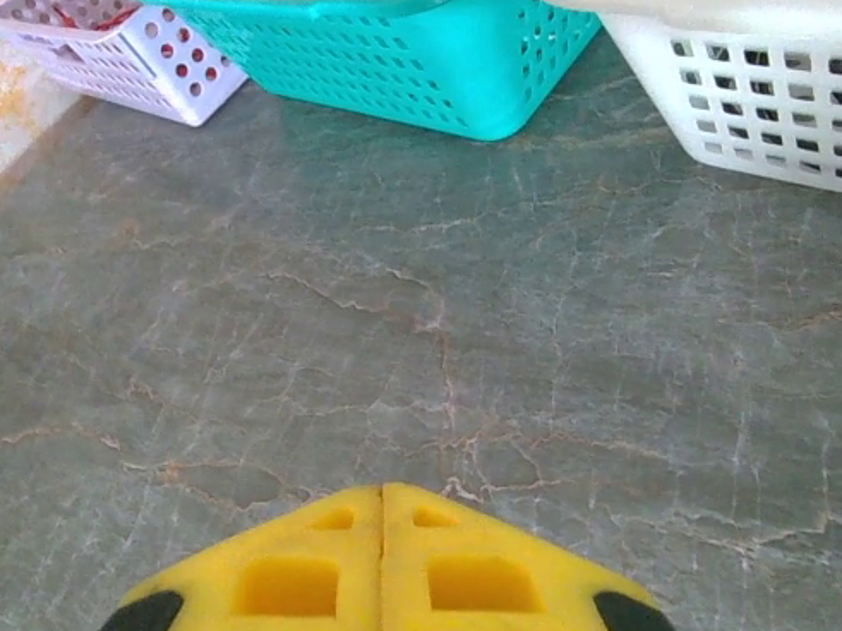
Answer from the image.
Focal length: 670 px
- With the white basket seen at (x=784, y=79) as the reference, is the teal basket seen at (x=453, y=50) to its left or right in the image?
- left
- Gripper should avoid the teal basket seen at (x=453, y=50). Up or down in the image?
- down
